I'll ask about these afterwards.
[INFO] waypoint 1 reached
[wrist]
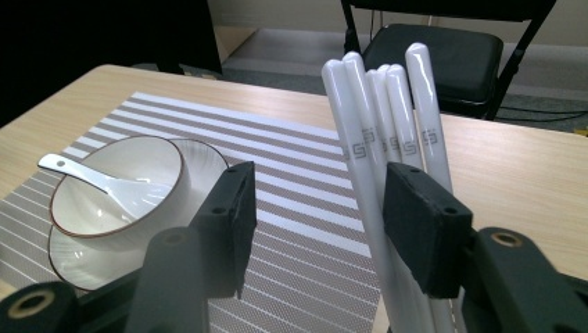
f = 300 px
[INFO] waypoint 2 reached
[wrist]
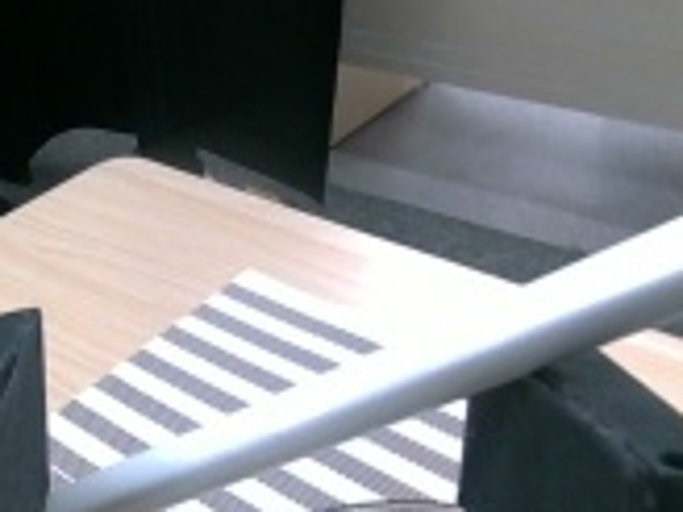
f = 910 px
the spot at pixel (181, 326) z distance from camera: 444 millimetres.
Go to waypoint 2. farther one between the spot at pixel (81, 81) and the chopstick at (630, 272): The spot at pixel (81, 81).
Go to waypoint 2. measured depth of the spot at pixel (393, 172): 1946 millimetres.
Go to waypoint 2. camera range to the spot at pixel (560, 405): 84 millimetres.
